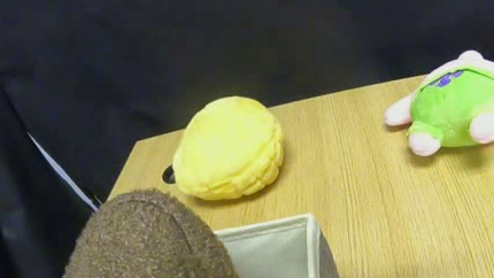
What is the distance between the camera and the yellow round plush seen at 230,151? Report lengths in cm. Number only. 47.2
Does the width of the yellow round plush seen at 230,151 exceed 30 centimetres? no
